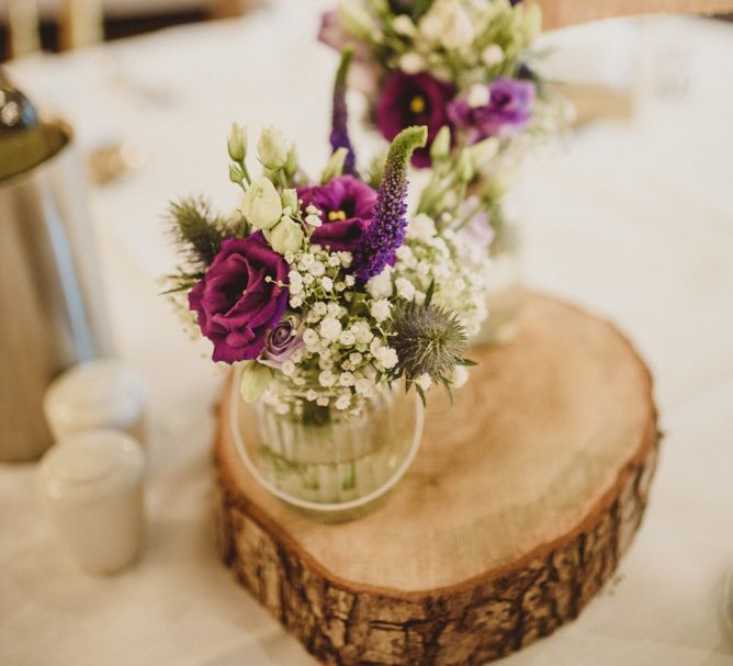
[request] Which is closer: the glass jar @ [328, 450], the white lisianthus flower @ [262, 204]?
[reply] The white lisianthus flower.
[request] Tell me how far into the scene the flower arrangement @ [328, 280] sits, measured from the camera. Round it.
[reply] 51 centimetres.
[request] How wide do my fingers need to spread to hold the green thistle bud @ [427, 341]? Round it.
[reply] 4 centimetres.
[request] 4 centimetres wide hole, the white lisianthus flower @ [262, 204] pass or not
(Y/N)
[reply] Y.
